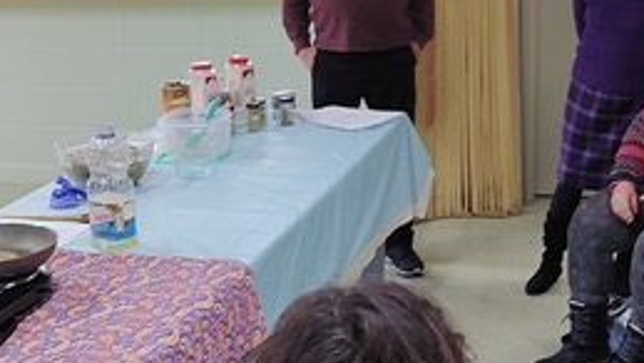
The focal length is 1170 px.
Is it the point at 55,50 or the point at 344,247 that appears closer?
the point at 344,247

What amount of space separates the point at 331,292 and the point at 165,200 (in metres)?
1.50

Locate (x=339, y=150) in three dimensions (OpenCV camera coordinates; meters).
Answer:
(0.05, -0.08, 3.12)

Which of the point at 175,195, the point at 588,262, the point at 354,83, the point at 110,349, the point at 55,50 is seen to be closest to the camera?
the point at 110,349

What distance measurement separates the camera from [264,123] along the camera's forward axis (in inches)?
132

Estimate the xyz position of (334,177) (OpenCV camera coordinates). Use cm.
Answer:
(3, -1, 284)

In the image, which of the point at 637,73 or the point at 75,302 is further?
the point at 637,73

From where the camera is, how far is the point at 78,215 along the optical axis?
2536 millimetres

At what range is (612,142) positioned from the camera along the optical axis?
373cm

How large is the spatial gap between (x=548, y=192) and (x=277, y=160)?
94.7 inches

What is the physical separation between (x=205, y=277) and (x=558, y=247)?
85.2 inches

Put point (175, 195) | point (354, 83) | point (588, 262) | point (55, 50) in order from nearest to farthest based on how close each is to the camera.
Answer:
point (175, 195) < point (588, 262) < point (354, 83) < point (55, 50)

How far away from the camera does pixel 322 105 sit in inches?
166

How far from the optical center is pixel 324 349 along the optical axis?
3.55 feet

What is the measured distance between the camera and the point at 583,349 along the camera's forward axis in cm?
342

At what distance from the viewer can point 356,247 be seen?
3006 mm

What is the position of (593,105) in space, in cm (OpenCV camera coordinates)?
(87, -24, 373)

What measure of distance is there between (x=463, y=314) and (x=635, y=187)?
823mm

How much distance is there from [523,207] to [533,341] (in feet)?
4.59

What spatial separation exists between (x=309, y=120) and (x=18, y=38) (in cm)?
250

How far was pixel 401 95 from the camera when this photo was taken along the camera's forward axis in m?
4.23

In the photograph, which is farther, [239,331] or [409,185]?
[409,185]

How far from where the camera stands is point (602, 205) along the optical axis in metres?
3.38
